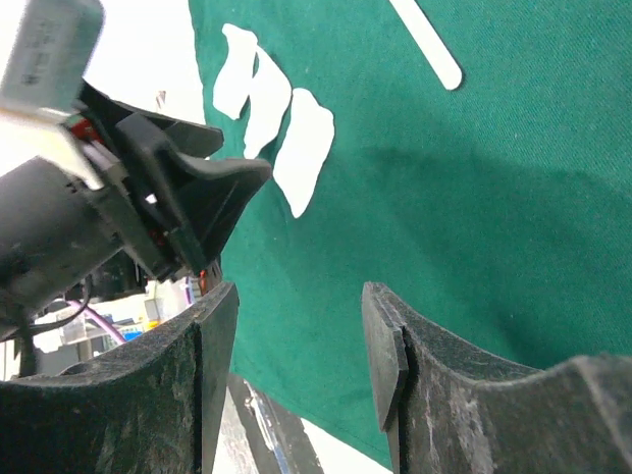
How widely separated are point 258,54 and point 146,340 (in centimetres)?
26.2

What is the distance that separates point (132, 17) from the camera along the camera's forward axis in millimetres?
524

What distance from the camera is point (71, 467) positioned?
0.169 ft

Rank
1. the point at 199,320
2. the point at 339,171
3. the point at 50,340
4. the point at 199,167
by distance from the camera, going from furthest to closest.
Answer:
1. the point at 50,340
2. the point at 339,171
3. the point at 199,167
4. the point at 199,320

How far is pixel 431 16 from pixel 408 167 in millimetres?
63

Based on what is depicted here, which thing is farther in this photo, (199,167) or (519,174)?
(199,167)

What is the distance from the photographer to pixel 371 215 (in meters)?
0.21

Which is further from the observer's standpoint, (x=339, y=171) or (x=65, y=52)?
(x=339, y=171)

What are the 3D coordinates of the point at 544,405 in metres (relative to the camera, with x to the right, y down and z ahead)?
(0.023, 0.017, 0.039)

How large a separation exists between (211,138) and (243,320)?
0.575 ft

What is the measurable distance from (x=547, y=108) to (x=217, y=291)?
0.12 m

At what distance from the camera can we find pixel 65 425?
1.96 inches

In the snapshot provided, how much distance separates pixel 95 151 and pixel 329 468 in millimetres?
246

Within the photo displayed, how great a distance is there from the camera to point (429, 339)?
88 millimetres

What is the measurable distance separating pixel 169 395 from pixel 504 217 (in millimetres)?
125

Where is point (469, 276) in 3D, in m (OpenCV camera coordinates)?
(0.061, 0.016, 0.160)

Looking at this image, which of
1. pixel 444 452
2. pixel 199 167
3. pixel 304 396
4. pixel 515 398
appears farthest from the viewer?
pixel 304 396

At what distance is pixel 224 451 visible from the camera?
480 mm

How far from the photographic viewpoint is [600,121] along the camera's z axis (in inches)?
4.61

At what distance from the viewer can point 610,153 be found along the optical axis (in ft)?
0.38

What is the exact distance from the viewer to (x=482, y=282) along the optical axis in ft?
0.51

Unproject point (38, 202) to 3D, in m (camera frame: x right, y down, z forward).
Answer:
(-0.115, -0.014, 0.165)

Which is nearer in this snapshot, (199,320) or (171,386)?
(171,386)
